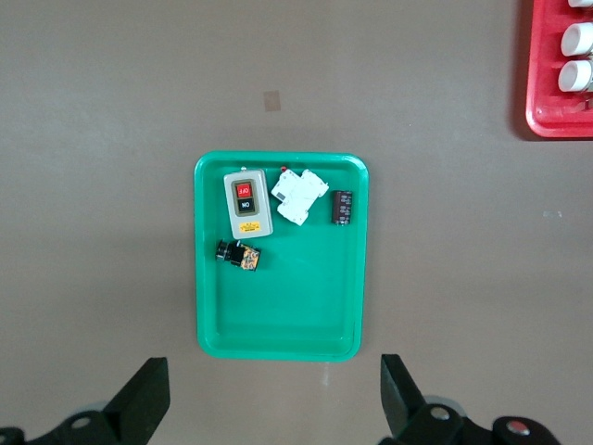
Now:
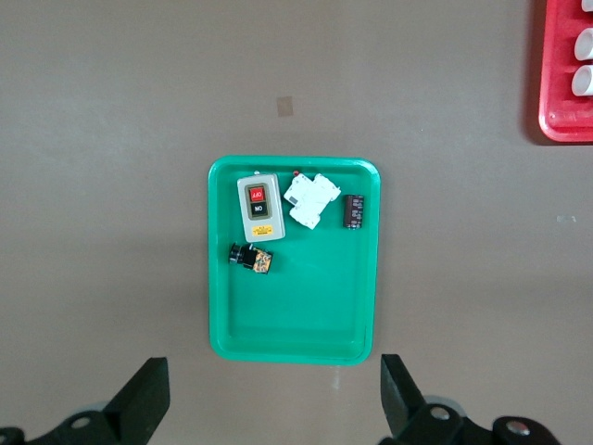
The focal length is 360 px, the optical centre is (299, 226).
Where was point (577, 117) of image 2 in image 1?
[563, 112]
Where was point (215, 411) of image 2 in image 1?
[203, 409]
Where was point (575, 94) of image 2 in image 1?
[562, 89]
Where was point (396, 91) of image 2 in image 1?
[384, 85]
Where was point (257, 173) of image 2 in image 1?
[243, 169]
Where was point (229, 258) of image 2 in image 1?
[216, 255]
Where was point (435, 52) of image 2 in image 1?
[423, 46]
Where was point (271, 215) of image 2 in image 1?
[259, 211]
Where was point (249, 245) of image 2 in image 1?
[237, 241]
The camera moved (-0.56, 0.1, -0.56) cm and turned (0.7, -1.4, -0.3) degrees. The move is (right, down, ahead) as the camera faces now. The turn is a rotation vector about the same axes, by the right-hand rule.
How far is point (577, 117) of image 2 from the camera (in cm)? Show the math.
In image 1: (563, 112)
Lens distortion: small
With the camera's turn undone = (563, 112) rotated by (-0.7, 1.4, 0.3) degrees = (576, 116)
Shift in x = 576 - 577 = -1 px, too small to triangulate
Estimated depth ≈ 53.8 cm
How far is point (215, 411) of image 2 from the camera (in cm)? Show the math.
In image 1: (203, 409)
Lens distortion: small
With the camera's turn undone = (203, 409) rotated by (-0.7, 1.4, 0.3) degrees = (211, 413)
Shift in x = 211 - 215 = -4 px, too small to triangulate
Estimated depth ≈ 63.7 cm
